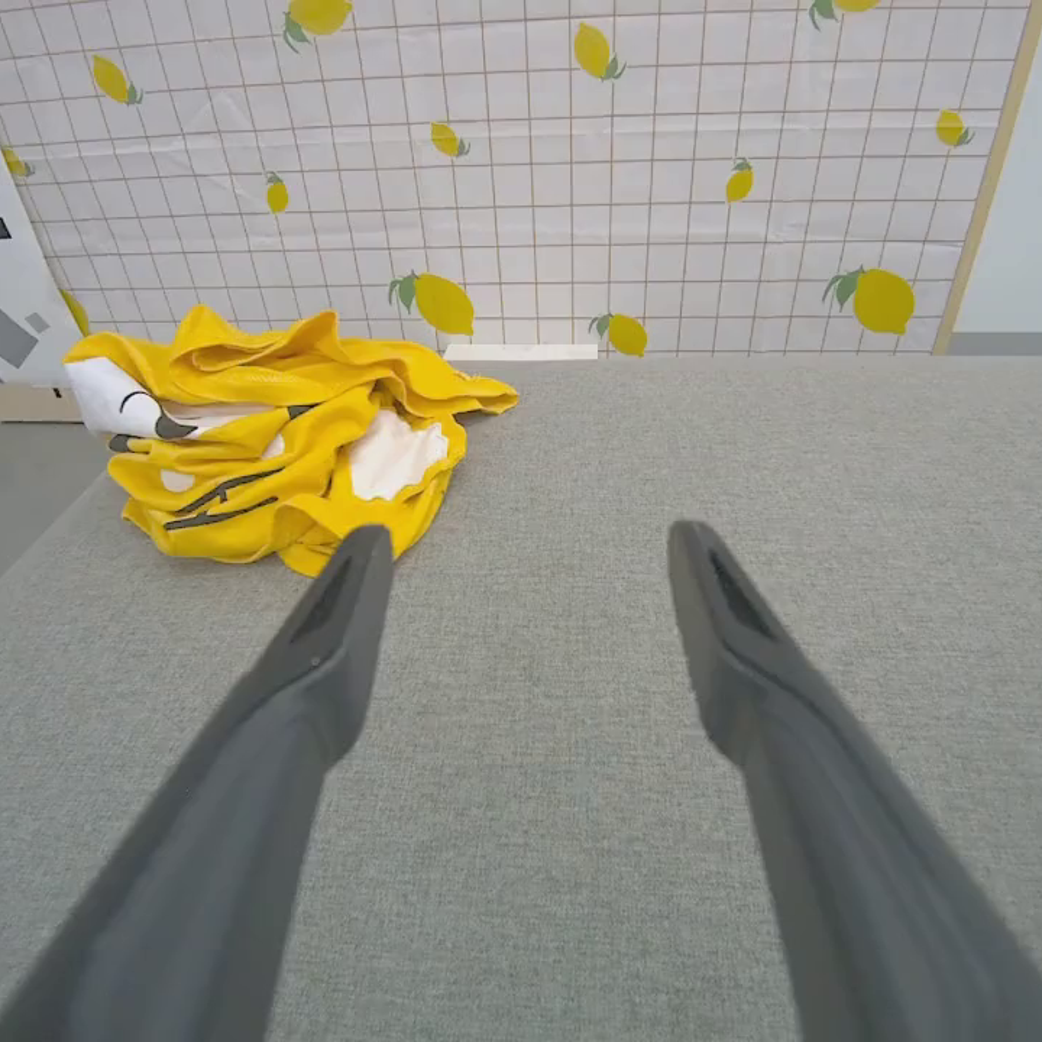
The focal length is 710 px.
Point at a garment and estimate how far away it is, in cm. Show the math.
Location: (290, 439)
Edge pixels: (81, 408), (453, 464)
Size in pixels = sqrt((453 - 81)^2 + (464 - 408)^2) = 376 px
True size: about 18.4 cm
Depth = focal length * true size / size in pixels = 710 * 18.4 / 376 = 34.7 cm
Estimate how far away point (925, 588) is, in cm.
27.7
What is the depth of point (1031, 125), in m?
0.934
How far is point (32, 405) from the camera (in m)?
1.176
